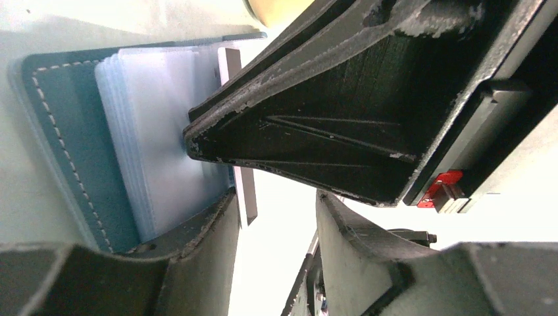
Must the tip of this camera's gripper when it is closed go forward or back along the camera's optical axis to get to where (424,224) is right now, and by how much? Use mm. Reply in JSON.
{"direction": "forward", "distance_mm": 532}

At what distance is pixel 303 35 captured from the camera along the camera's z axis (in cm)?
9.0

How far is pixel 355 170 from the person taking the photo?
0.342 feet

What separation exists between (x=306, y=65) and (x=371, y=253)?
50 millimetres

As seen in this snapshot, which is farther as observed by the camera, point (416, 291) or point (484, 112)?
point (484, 112)

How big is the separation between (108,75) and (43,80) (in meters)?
0.015

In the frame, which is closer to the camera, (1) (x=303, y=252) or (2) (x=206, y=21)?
(2) (x=206, y=21)

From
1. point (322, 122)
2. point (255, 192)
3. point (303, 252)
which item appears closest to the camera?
point (322, 122)

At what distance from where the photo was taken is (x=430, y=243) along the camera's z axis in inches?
14.68

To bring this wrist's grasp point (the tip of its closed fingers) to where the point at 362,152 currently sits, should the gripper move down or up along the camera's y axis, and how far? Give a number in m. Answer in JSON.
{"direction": "up", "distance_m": 0.020}

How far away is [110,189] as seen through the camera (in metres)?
0.087

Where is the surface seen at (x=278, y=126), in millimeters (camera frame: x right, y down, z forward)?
(-1, -11, 95)

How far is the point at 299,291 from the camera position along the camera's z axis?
0.999 feet

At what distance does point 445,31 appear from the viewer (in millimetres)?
62

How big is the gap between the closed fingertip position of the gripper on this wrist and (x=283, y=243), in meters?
0.118

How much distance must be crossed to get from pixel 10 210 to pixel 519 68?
0.121m

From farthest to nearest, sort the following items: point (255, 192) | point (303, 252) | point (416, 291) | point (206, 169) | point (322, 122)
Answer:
point (303, 252), point (255, 192), point (206, 169), point (322, 122), point (416, 291)

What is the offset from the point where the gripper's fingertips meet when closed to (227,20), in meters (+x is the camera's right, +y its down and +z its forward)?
(-0.027, -0.091, 0.001)

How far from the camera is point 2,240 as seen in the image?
0.062m

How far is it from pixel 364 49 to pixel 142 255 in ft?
0.239

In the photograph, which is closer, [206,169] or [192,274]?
[192,274]

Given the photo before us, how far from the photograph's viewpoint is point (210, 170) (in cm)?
12.5

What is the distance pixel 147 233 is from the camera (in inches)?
3.72

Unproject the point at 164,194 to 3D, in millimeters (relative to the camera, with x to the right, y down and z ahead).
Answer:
(-40, 12, 97)

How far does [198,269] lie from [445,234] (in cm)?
74.5

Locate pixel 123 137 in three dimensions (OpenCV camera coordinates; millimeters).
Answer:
(-47, -6, 84)
